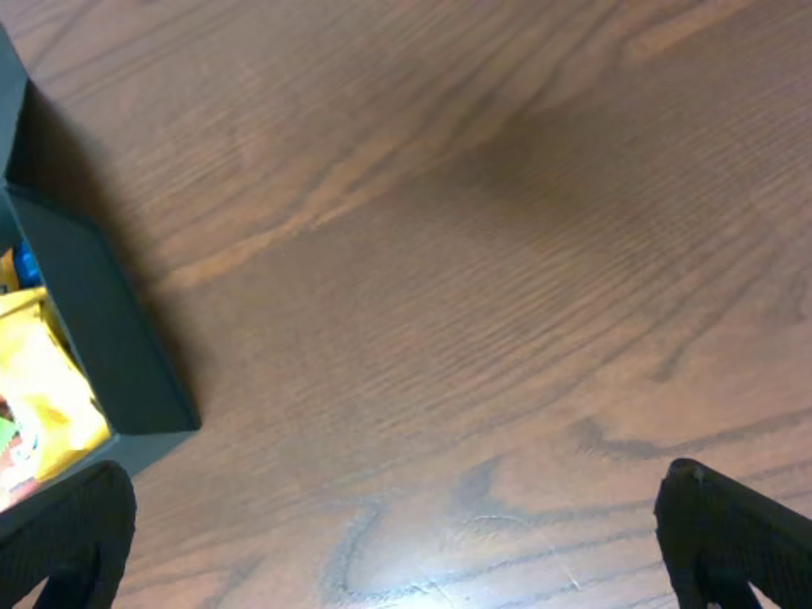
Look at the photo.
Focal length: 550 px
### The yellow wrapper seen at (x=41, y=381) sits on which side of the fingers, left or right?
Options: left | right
left

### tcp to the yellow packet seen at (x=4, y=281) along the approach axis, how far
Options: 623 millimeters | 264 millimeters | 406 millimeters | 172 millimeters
264 millimeters

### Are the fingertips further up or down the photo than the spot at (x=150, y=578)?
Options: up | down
up

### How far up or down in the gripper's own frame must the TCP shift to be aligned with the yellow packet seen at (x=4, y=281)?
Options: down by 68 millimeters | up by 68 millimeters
down by 68 millimeters

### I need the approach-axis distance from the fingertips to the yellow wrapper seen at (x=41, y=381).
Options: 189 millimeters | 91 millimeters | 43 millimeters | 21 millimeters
189 millimeters

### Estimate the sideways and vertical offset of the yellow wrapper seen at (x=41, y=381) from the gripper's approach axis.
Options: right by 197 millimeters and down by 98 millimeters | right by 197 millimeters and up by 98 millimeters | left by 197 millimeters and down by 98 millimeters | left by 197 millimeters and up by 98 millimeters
left by 197 millimeters and down by 98 millimeters

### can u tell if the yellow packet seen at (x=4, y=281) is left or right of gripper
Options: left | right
left

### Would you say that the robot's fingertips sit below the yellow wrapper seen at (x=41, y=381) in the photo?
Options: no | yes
yes

